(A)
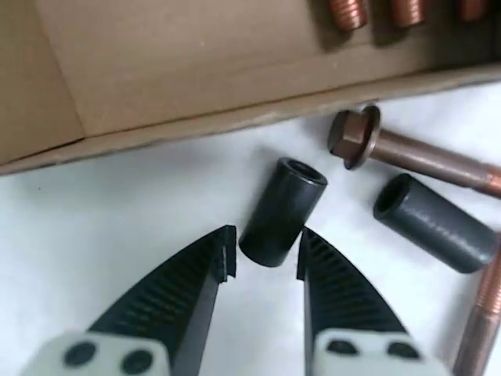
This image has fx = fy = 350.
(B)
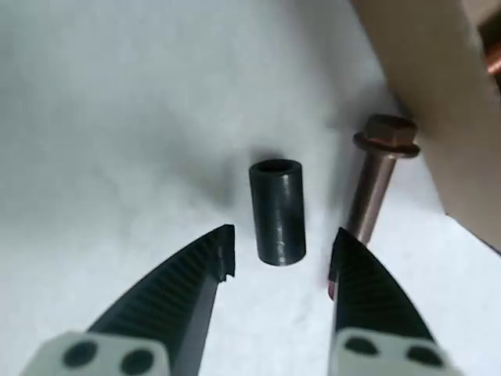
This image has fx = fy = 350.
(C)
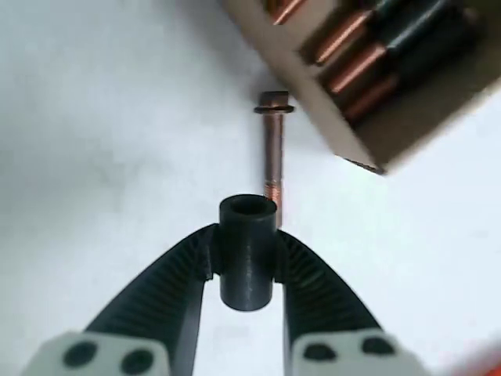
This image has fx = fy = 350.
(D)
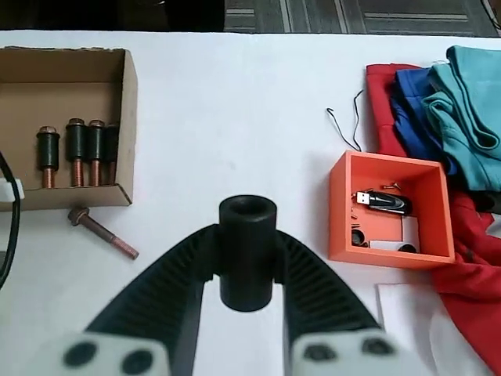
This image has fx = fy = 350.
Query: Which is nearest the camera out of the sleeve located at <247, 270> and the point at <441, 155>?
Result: The sleeve located at <247, 270> is nearer the lens.
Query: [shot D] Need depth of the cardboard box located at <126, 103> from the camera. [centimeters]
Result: Depth: 34.4 centimeters.
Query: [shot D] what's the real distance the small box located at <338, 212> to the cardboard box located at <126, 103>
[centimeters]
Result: My estimate is 23.4 centimeters.
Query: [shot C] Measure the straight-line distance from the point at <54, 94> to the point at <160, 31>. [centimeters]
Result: Just about 6.1 centimeters.
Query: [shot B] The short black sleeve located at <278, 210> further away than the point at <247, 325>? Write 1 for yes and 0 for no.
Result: 0
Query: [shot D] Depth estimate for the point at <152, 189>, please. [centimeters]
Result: The point at <152, 189> sits about 36.8 centimeters away.
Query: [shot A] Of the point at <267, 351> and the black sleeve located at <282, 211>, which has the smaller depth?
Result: The black sleeve located at <282, 211>, by the look of it.
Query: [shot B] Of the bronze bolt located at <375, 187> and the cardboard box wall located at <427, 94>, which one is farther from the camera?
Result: The farther one is the bronze bolt.
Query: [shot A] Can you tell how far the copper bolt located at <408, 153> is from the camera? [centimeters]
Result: 10.8 centimeters or so.
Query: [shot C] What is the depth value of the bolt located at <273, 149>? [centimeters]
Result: About 18.6 centimeters.
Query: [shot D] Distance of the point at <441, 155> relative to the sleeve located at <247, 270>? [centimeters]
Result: 30.9 centimeters
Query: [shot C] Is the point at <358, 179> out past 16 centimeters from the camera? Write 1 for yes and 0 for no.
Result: 1
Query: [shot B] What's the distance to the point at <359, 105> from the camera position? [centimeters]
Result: Roughly 12.3 centimeters from the viewpoint.
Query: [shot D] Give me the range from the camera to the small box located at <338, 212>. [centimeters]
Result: I'd estimate 35.0 centimeters.
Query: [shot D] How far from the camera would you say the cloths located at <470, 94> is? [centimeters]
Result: About 37.0 centimeters.
